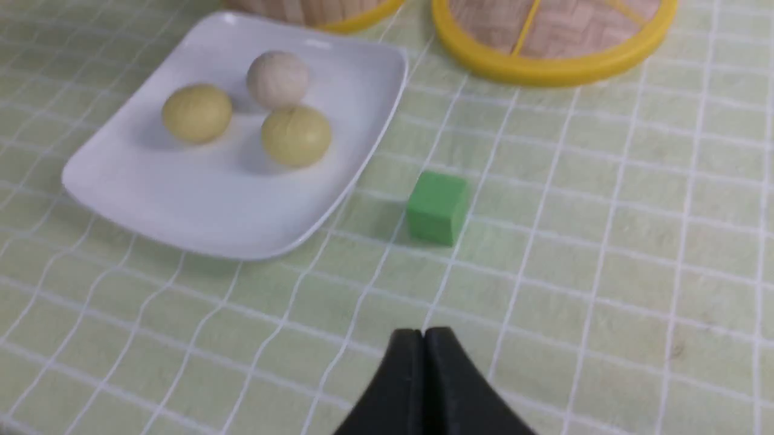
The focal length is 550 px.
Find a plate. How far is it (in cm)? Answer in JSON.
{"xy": [208, 198], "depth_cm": 44.4}
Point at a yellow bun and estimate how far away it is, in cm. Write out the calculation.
Pixel: (197, 110)
Endpoints: (162, 113), (231, 113)
Apparent size = 231 - 162 = 69 px
Real size: about 5.6 cm
Depth = focal length * real size / apparent size = 550 * 5.6 / 69 = 44.6 cm
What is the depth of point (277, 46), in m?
0.53
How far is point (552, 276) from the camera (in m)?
0.38
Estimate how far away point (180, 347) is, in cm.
37.7
